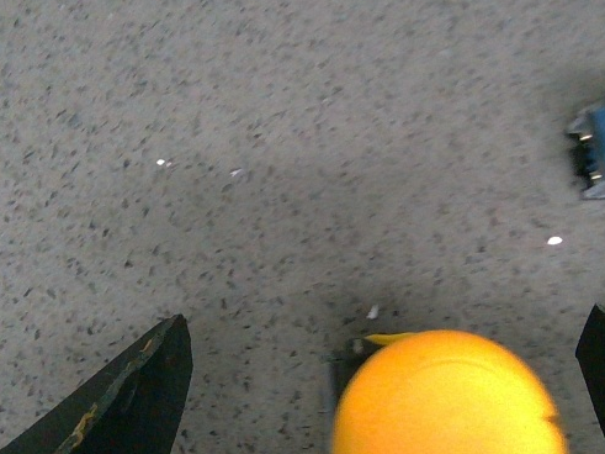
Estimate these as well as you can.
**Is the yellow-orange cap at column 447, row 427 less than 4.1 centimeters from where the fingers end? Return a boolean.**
true

